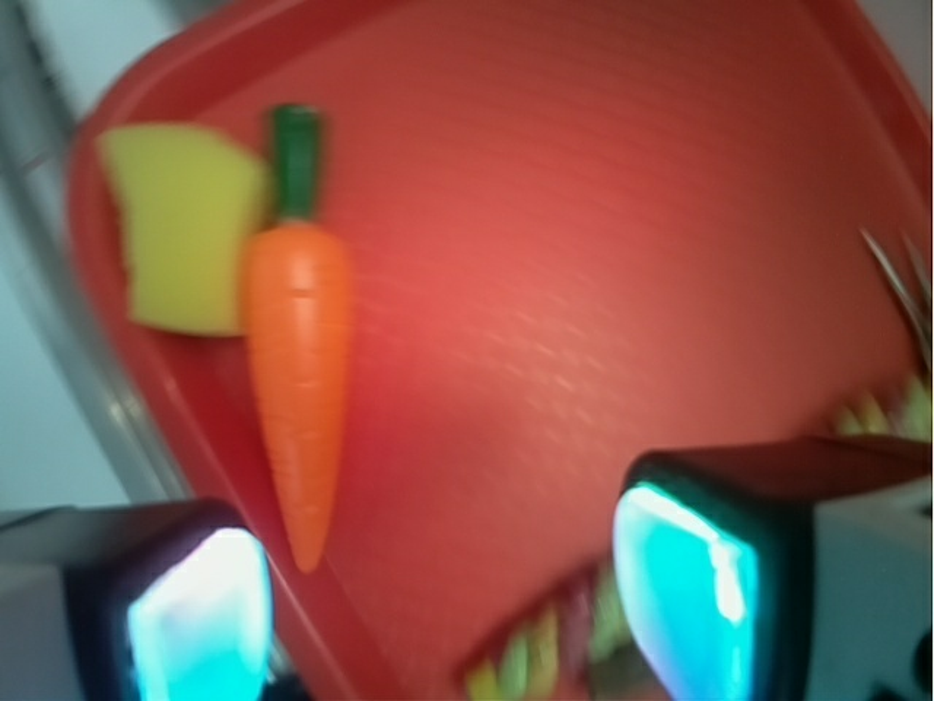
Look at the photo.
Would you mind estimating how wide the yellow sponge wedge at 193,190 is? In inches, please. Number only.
1.3
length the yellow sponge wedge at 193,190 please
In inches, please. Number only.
2.1
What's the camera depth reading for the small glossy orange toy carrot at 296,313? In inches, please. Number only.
4.9
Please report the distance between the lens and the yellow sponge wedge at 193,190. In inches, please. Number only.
4.7
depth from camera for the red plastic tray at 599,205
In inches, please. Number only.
6.1
